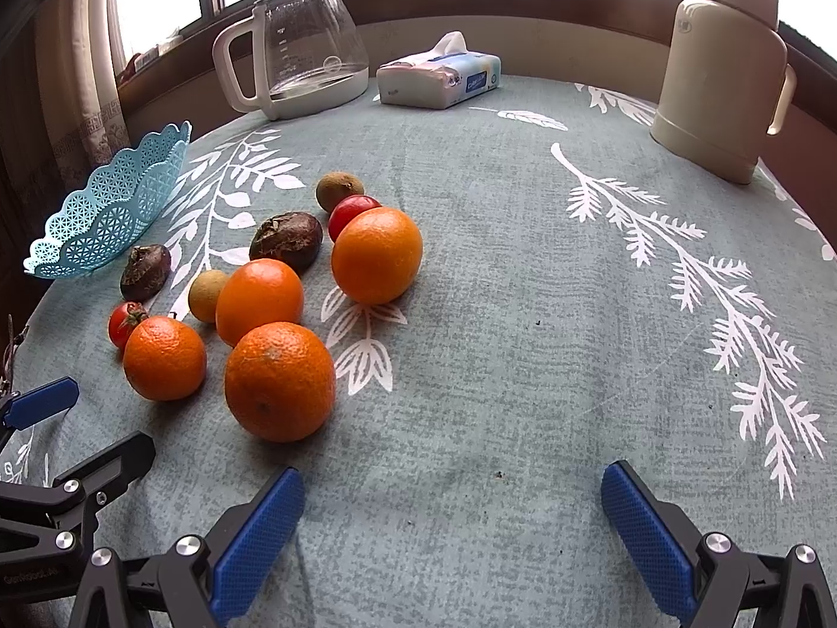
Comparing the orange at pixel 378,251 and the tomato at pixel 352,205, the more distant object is the tomato.
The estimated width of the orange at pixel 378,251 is 40 mm.
